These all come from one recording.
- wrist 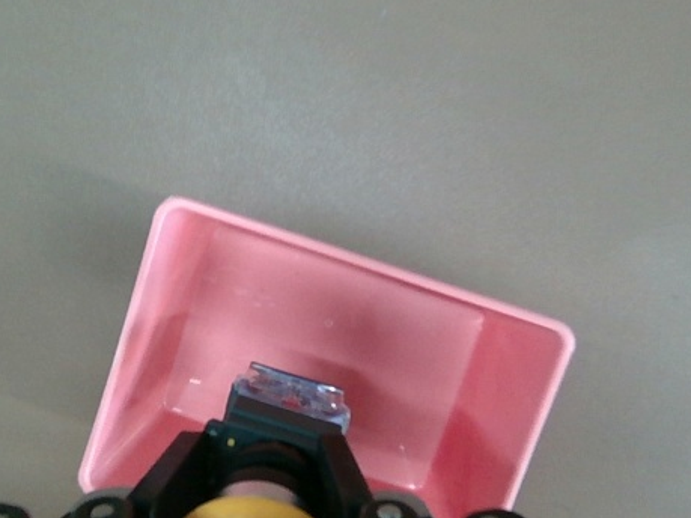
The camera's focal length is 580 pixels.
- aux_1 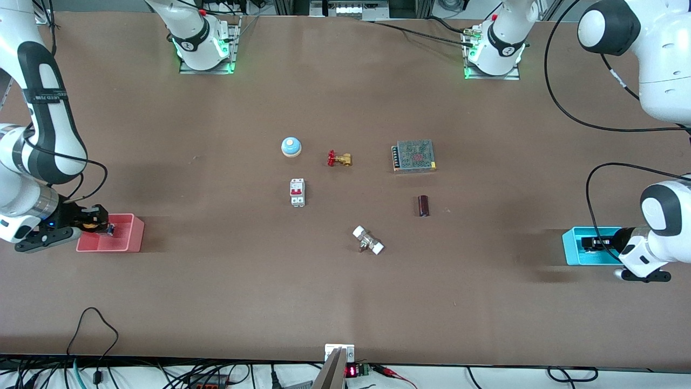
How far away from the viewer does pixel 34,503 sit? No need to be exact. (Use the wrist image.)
Approximately 27 cm.
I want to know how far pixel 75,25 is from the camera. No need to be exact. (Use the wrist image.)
Approximately 25 cm.
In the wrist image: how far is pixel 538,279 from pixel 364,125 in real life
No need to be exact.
Approximately 10 cm.
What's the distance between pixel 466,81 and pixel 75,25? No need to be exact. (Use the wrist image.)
Approximately 17 cm.
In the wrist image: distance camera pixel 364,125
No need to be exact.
Approximately 26 cm.
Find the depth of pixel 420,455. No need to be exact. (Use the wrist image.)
Approximately 27 cm.
